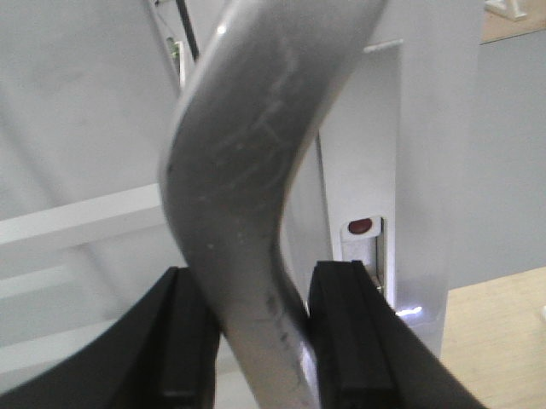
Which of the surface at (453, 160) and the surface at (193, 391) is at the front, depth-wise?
The surface at (193, 391)
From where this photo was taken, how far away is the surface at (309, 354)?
Around 98 mm
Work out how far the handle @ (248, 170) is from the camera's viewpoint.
Around 70 mm
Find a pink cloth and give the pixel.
No pink cloth in view, so I can't say.
